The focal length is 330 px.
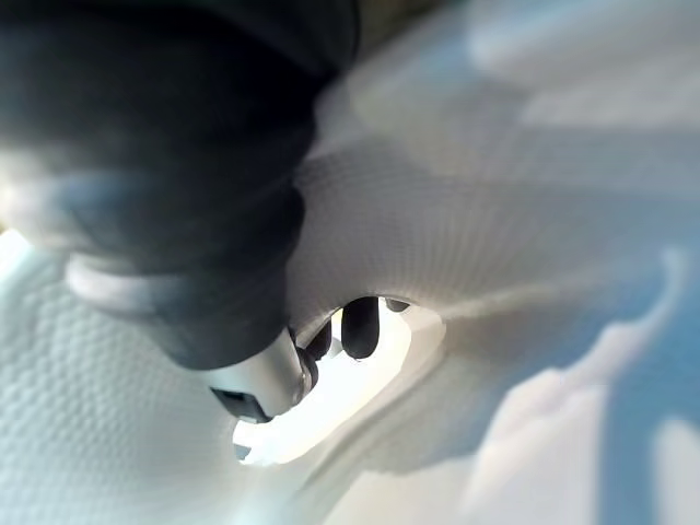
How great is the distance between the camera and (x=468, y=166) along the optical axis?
3.26 inches

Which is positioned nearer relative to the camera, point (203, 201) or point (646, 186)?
point (203, 201)

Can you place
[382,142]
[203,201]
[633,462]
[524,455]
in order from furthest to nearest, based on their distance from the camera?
[524,455] → [633,462] → [382,142] → [203,201]

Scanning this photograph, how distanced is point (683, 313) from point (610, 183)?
2.06 inches

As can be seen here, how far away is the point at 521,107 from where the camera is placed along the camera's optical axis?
0.235 ft

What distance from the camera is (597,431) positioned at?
0.107m

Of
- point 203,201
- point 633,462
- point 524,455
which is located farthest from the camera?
point 524,455

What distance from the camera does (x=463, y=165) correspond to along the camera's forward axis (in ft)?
0.270

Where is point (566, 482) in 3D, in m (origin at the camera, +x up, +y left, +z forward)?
(-0.065, -0.071, 0.103)

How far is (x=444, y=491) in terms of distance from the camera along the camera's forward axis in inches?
4.73

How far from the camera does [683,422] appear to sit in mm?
94

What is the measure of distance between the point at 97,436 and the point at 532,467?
128 mm

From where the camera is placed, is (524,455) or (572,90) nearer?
(572,90)

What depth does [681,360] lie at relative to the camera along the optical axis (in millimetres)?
100

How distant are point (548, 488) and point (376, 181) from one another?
0.110 metres

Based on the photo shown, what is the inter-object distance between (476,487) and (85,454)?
11.7 cm

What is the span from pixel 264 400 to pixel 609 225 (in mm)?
113

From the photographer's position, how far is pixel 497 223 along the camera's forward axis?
10.1 cm

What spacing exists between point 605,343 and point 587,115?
82 millimetres

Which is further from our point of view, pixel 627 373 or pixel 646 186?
pixel 627 373

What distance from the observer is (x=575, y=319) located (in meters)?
0.122

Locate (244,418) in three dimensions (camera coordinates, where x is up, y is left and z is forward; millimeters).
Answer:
(-43, 29, 100)

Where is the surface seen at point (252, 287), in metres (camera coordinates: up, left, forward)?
(-0.002, 0.018, 0.066)
